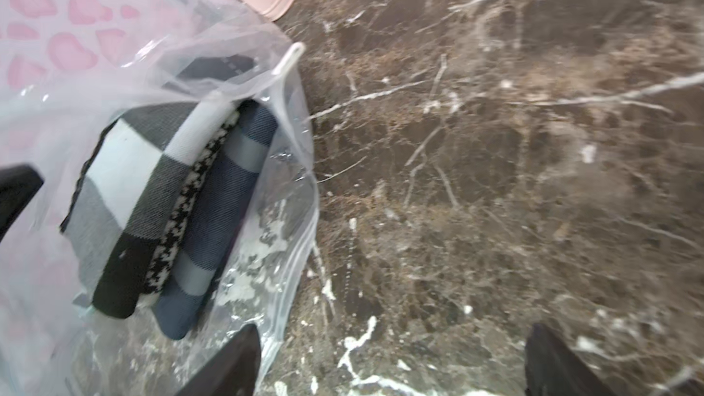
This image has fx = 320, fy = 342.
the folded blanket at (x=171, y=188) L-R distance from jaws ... Left: 22 cm.
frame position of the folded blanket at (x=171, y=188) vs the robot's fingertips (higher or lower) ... Higher.
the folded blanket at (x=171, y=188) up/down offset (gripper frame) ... Down: 8 cm.
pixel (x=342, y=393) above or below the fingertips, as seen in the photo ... Below.
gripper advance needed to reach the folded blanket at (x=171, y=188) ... 21 cm.
